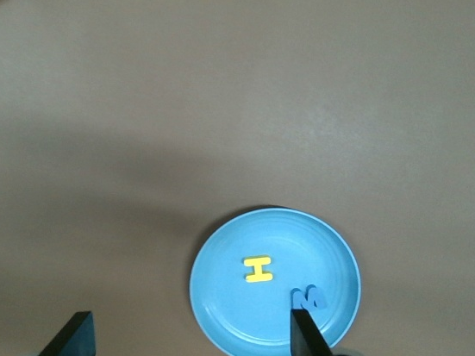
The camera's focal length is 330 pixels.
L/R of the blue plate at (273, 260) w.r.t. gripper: right
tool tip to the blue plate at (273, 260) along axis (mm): 232
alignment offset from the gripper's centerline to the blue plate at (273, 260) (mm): 84 to the right; 49 down
